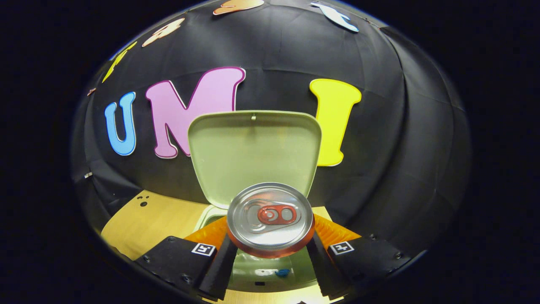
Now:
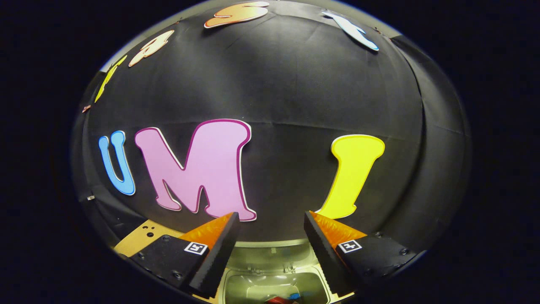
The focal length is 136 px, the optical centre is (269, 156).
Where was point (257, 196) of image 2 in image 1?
hidden
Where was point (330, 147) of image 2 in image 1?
[308, 86]
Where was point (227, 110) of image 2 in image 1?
[228, 62]
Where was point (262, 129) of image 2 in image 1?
[254, 73]
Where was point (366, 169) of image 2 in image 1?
[346, 112]
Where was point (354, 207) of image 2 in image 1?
[341, 154]
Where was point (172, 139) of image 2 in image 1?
[180, 88]
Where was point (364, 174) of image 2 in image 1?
[345, 116]
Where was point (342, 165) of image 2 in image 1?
[321, 102]
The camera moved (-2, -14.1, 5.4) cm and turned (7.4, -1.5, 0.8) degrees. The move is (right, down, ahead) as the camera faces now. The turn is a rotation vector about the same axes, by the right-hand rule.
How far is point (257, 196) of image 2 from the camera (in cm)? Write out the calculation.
Match in image 1: hidden, so can't triangulate
Depth ≈ 31.1 cm
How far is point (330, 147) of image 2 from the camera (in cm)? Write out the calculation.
Match in image 1: (308, 86)
Lens distortion: too large to triangulate
Depth ≈ 26.9 cm
